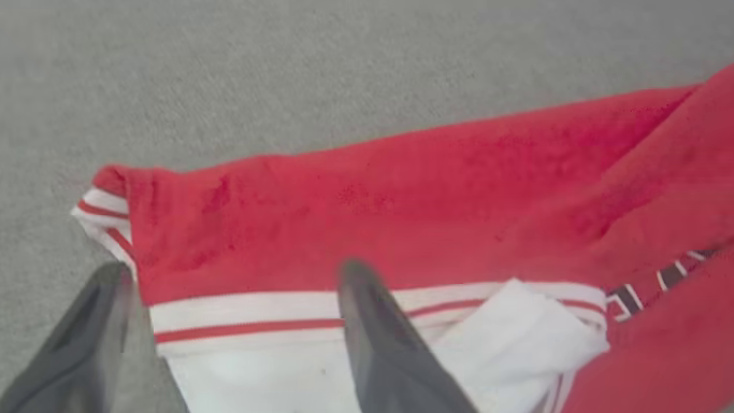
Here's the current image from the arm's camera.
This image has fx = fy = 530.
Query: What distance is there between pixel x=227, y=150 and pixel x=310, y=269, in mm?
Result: ~76mm
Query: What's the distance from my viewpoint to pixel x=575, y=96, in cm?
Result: About 31.8cm.
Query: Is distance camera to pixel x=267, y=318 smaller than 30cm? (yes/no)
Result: yes
